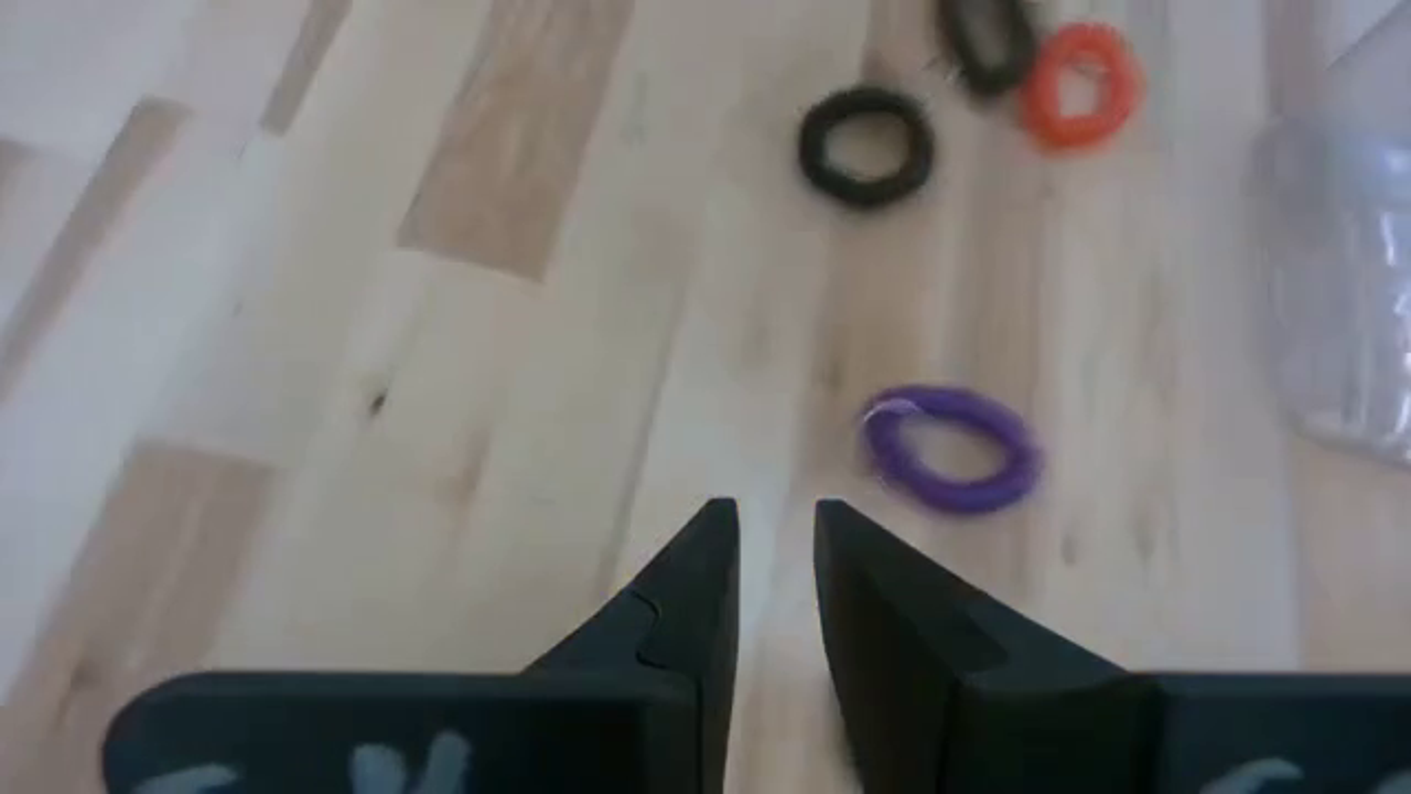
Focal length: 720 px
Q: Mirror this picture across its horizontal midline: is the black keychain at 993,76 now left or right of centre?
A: right
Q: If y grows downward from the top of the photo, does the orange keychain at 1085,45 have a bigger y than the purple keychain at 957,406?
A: no
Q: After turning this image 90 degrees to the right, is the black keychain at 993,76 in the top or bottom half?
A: bottom
